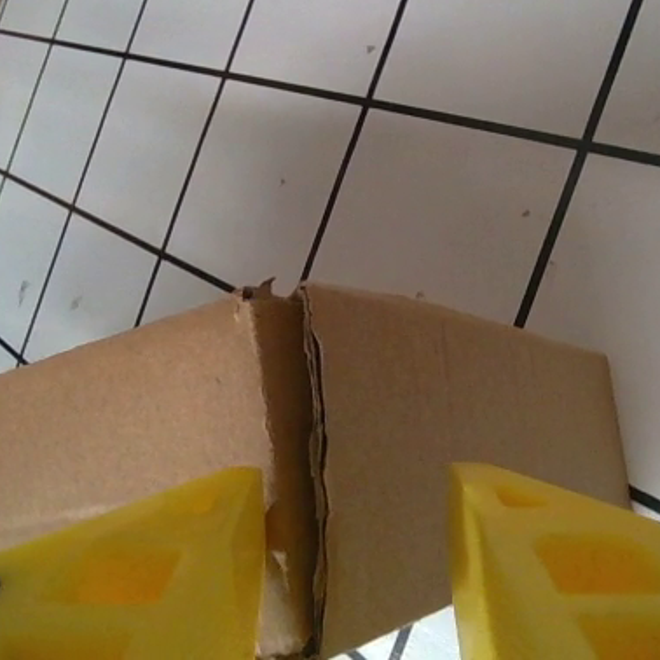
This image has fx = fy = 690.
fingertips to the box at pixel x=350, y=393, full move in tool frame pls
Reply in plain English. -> 0.1 centimeters left, 0.4 centimeters up and 1.8 centimeters forward from the fingertips.
